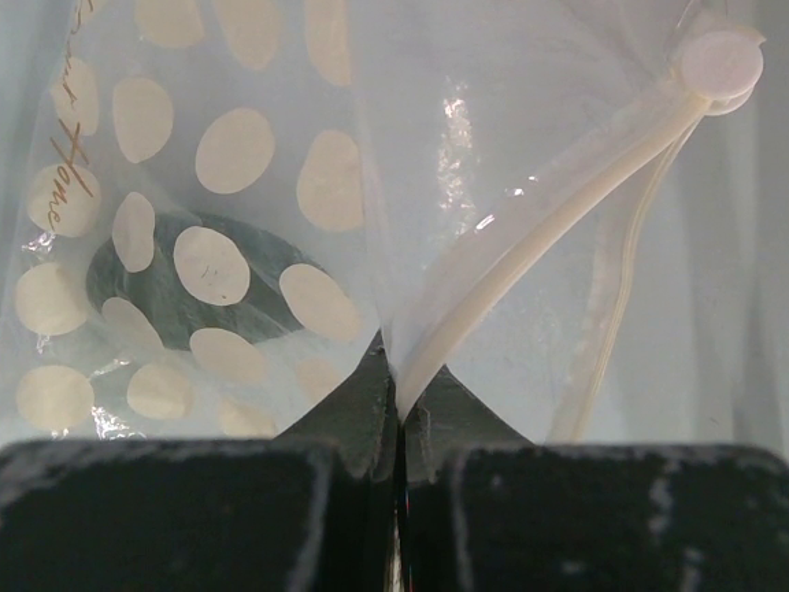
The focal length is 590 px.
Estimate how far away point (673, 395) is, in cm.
42.8
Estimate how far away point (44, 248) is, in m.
0.25
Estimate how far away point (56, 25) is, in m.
0.24
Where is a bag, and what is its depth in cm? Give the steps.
Position in the image: (186, 321)
Edges: (26, 186), (359, 186)
Span in the image = 359 - 26 = 333 px
Real span ≈ 15.1 cm
Depth = focal length · real span / span in the image = 590 · 15.1 / 333 = 26.8 cm
